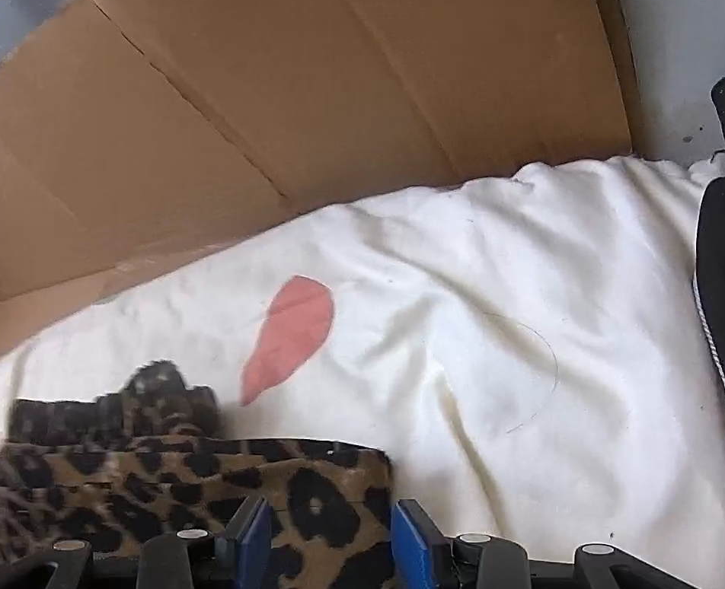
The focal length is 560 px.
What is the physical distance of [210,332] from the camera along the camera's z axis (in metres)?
0.350

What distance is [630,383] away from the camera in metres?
0.193

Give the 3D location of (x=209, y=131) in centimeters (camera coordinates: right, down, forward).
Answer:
(-9.7, -10.8, 34.7)

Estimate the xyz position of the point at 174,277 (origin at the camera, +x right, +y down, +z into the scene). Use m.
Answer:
(-0.141, -0.015, 0.409)

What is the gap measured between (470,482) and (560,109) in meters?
0.200

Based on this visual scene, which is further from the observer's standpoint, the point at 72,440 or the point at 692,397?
the point at 72,440

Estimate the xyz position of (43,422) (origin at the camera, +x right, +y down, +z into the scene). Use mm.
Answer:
(-185, 69, 282)

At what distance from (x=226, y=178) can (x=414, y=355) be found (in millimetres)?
210

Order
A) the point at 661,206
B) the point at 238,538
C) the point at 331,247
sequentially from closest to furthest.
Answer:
1. the point at 238,538
2. the point at 661,206
3. the point at 331,247

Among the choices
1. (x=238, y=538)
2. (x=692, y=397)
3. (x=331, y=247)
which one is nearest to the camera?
(x=238, y=538)

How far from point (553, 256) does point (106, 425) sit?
238 millimetres

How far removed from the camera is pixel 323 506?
193 millimetres

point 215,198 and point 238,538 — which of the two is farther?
point 215,198

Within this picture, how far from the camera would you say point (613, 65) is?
0.816ft

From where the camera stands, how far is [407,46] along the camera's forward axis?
10.59 inches

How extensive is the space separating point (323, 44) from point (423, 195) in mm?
100

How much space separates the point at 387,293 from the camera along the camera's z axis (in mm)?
279

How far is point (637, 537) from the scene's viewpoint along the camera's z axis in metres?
0.160

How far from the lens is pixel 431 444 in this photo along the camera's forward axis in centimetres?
22.4

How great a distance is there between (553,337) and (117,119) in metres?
0.310

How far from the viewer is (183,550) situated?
0.257ft

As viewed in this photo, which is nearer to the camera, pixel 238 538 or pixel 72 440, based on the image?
pixel 238 538

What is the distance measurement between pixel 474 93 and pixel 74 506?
0.940 ft
